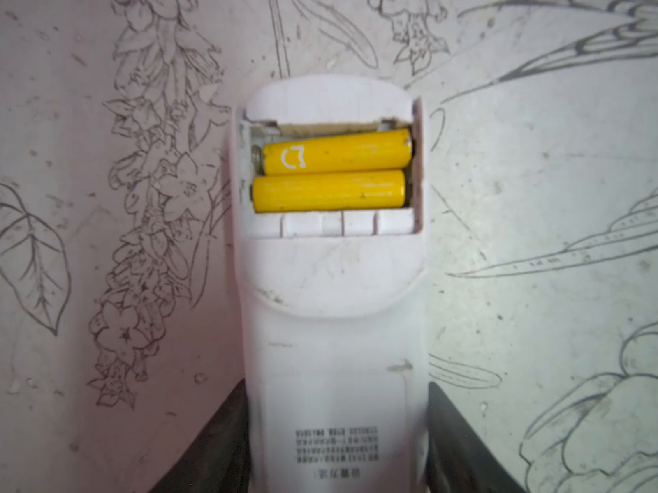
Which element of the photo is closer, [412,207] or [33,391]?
[412,207]

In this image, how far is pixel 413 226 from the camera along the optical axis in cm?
7.6

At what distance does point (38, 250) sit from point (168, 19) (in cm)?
8.8

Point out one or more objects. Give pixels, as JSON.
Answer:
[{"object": "white remote control", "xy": [334, 299]}]

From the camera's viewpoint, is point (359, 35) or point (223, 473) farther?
point (359, 35)

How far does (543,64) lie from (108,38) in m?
0.144

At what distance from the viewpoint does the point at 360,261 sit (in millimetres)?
75

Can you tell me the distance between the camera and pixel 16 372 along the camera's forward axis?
0.350 ft

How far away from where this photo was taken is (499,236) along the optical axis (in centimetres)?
9.1

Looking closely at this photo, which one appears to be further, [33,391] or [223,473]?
[33,391]

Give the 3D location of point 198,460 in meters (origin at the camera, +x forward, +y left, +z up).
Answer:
(0.066, 0.030, -0.046)

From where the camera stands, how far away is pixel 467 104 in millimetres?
89

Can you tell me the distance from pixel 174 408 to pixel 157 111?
0.098 meters

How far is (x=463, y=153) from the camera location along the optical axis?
0.090 metres

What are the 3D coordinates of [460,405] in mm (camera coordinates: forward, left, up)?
(96, -46, -52)

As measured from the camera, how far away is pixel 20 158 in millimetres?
100

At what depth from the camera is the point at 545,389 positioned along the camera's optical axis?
0.309 feet

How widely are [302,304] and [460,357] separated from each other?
6.0 centimetres
